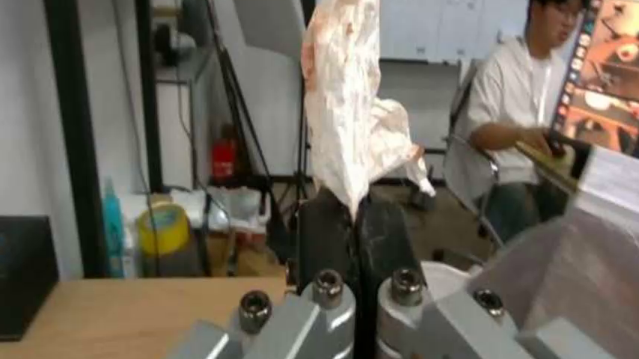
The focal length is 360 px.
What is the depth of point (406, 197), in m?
2.977
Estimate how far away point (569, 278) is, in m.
0.257
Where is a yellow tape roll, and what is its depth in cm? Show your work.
Position in the image: (168, 215)
Edge pixels: (138, 232), (188, 226)
Apparent size = sqrt((188 - 138)^2 + (232 - 226)^2) = 50 px
Real size ≈ 12.2 cm
Distance = focal length * real size / apparent size = 360 * 12.2 / 50 = 87.8 cm
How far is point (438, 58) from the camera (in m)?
2.662
